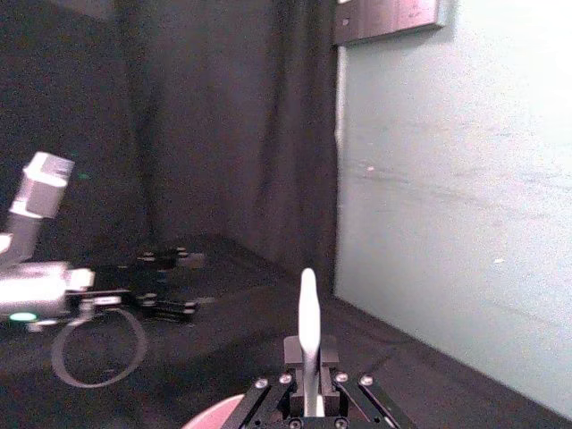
The depth of the spot at column 492, row 291 is 693 mm.
Comparing the spot at column 21, row 231 and the spot at column 197, row 75, the more distant object is the spot at column 197, row 75.
Measured in 3D, the distance from the spot at column 21, row 231 to the spot at column 288, row 65 is 708 mm.
Relative to the spot at column 184, row 334, the spot at column 497, row 142 is further back by 139 mm.
The vector from the spot at column 197, row 75 to the spot at column 492, row 291 has a length of 776 mm.
In camera coordinates, the spot at column 288, row 65 has a depth of 856 mm.
From the lens, the spot at column 315, row 199 is about 942 mm away.
The estimated distance from the spot at column 315, row 199 to the spot at column 497, row 142 is 440 mm.
